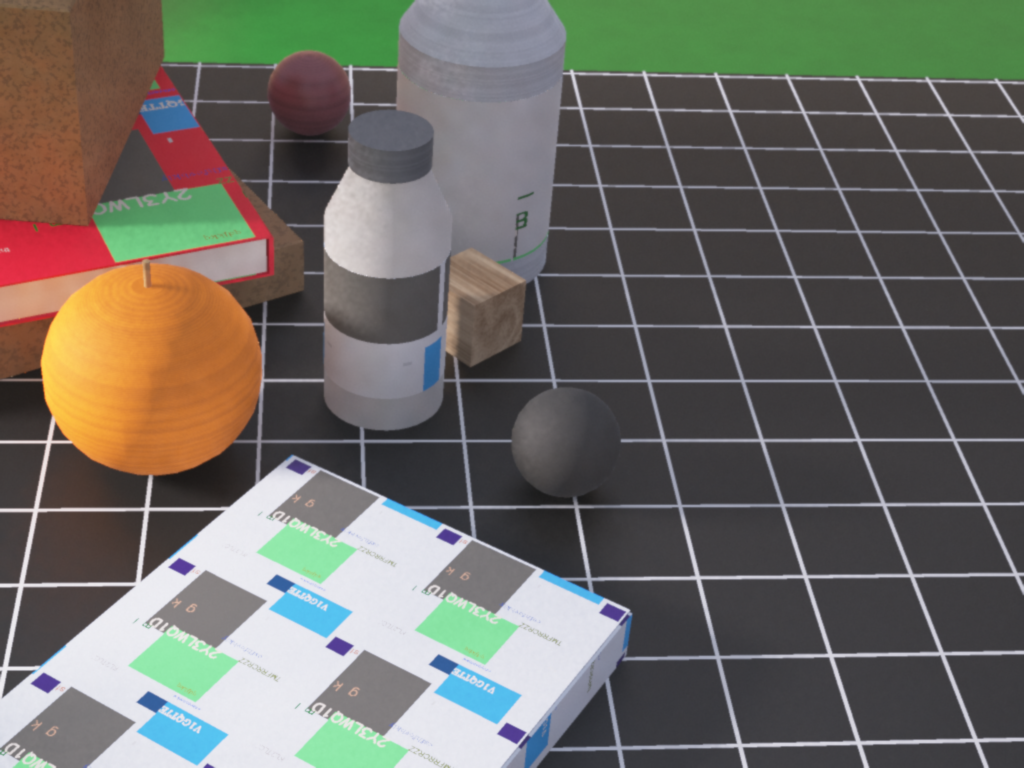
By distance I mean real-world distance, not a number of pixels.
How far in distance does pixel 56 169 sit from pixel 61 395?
0.11 metres

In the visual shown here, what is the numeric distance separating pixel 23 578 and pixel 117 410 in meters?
0.06

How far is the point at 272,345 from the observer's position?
71.0 centimetres

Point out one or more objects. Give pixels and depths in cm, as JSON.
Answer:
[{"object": "block", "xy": [482, 307], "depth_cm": 69.4}]

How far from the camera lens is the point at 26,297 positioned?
2.179 feet

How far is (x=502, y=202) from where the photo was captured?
2.376 feet

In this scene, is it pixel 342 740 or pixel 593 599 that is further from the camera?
pixel 593 599

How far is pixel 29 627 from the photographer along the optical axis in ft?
1.89

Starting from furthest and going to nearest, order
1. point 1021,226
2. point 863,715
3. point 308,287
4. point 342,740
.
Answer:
point 1021,226, point 308,287, point 863,715, point 342,740

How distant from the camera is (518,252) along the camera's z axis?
0.74 meters

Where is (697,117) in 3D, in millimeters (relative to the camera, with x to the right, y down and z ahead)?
(94, -134, 892)

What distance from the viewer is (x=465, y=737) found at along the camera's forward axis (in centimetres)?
52.4

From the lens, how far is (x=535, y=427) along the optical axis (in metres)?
0.62

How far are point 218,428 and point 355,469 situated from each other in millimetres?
60

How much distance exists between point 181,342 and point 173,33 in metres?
2.08

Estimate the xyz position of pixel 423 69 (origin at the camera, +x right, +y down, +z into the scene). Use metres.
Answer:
(-0.035, -0.124, 0.696)

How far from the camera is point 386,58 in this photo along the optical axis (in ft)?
8.40

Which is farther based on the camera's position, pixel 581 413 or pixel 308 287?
pixel 308 287
